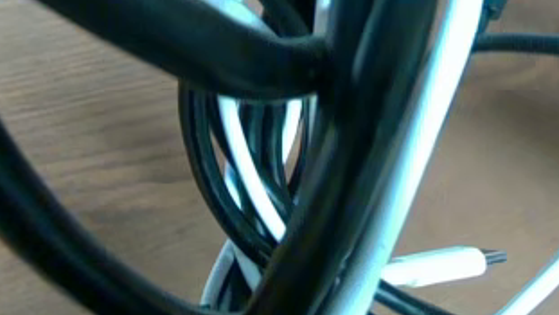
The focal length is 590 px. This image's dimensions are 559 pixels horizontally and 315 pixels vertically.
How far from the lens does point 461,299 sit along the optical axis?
362 millimetres

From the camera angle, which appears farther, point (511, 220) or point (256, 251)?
point (511, 220)

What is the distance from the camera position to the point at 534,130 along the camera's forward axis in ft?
1.423

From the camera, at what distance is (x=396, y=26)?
5.9 cm

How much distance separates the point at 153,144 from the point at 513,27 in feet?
0.995

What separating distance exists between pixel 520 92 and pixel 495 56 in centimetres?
3.4

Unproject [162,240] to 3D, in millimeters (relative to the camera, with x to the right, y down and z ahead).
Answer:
(-69, 48, 338)

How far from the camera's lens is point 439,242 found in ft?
1.234

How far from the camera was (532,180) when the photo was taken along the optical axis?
41.3 centimetres

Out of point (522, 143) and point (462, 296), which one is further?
point (522, 143)

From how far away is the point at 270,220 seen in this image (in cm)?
11.1

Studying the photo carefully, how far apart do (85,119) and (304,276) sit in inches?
12.80

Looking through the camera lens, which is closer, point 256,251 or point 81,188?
point 256,251

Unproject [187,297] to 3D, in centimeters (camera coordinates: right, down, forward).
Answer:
(-5.2, 7.8, 32.6)

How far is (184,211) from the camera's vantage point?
34.9cm

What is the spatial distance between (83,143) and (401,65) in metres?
0.324

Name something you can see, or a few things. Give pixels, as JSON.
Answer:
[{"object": "white plug", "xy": [455, 265]}, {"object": "white cable", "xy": [457, 36]}]

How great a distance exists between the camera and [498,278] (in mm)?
374
